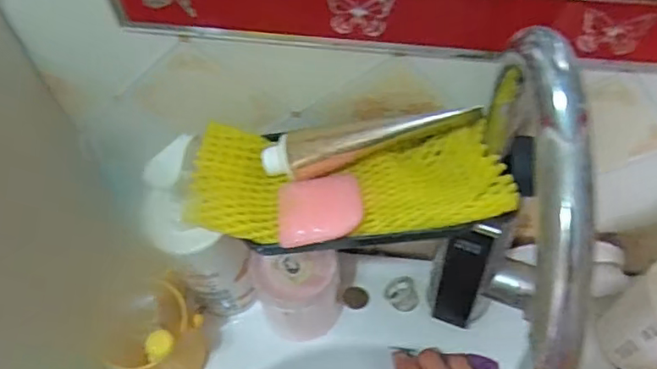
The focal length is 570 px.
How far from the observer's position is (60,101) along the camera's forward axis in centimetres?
44.9

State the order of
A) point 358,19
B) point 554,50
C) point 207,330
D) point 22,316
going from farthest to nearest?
1. point 207,330
2. point 22,316
3. point 358,19
4. point 554,50

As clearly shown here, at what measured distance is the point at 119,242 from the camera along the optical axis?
51.3cm

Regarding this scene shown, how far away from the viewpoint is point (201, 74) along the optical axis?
43.1 centimetres

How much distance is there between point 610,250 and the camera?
55.0cm

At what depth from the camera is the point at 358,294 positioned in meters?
0.619

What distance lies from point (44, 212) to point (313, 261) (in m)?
0.229

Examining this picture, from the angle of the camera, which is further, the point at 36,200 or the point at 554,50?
the point at 36,200

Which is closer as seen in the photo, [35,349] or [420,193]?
[420,193]

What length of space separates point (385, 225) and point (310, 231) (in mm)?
52

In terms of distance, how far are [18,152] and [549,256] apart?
0.378 meters

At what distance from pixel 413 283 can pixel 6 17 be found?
0.437m

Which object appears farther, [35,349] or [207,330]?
[207,330]

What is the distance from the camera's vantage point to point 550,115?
225 millimetres

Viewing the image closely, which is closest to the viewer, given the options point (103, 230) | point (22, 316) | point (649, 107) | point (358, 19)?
point (358, 19)

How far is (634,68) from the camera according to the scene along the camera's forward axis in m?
0.363

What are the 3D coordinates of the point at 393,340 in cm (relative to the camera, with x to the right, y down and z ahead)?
(6.8, 16.4, 60.1)

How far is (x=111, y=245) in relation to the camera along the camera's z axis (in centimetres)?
50.7

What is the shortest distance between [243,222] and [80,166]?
0.548 feet

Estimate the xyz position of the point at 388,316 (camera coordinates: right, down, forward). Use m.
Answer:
(0.063, 0.140, 0.606)

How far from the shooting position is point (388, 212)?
401 millimetres

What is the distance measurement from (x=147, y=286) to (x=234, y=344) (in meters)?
0.116

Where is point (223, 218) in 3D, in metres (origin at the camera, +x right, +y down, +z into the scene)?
(-0.073, 0.024, 0.399)
